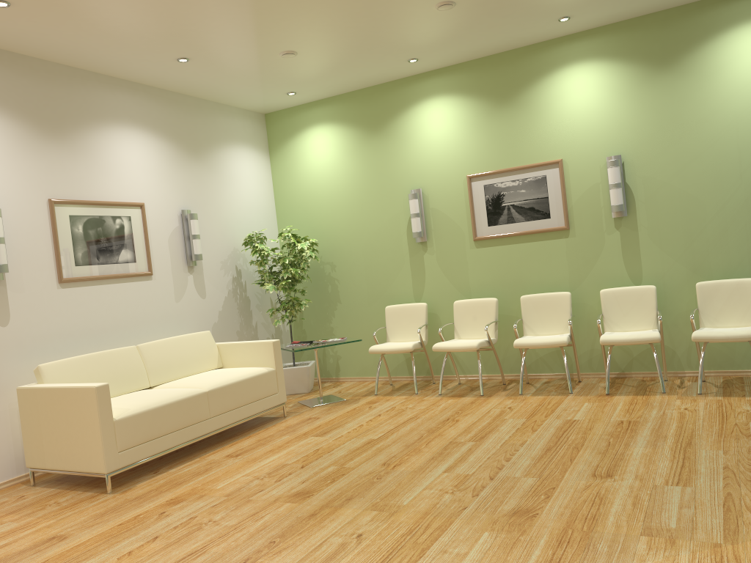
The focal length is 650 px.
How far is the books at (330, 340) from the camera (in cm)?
669.5
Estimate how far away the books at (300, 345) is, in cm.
666.4
